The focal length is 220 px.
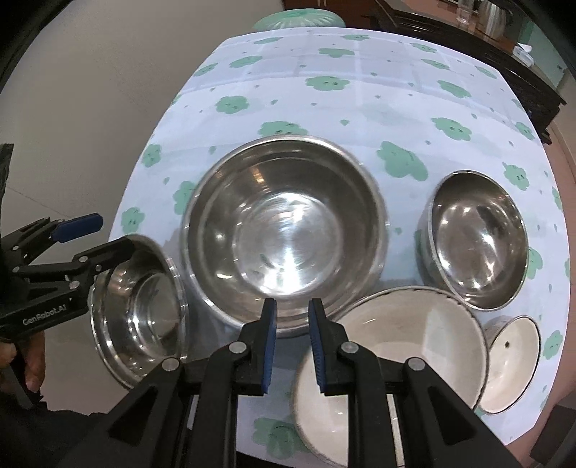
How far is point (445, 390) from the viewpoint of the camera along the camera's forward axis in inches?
1.88

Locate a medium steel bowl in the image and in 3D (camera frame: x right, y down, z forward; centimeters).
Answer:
(136,309), at (-20.9, 8.5, 23.9)

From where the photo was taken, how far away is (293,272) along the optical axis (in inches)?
8.62

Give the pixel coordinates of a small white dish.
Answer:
(511, 356)

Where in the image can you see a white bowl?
(396, 356)

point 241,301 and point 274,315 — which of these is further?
point 241,301

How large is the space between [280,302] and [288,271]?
3.2 cm

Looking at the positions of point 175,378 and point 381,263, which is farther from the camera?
point 381,263

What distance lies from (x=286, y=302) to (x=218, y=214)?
111mm

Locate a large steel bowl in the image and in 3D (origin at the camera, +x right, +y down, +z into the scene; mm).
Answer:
(284,230), at (-6, -18, 231)

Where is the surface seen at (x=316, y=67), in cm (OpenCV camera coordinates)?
(4.6, -31.3, 28.9)

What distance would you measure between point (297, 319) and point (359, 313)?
0.05 metres

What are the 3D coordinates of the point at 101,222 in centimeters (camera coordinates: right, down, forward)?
(-19.0, -2.5, 16.1)

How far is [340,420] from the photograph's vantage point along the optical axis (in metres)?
0.16

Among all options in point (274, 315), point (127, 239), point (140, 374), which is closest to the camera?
point (274, 315)

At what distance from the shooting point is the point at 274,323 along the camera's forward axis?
104 mm

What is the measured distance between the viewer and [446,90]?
0.24 meters

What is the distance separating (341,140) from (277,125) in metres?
0.09

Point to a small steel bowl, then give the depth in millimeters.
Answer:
(475,245), 163 millimeters

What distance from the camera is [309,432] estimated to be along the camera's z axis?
124mm

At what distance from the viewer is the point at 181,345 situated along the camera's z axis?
0.523 feet

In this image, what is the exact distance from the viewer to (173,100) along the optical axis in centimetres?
34.7
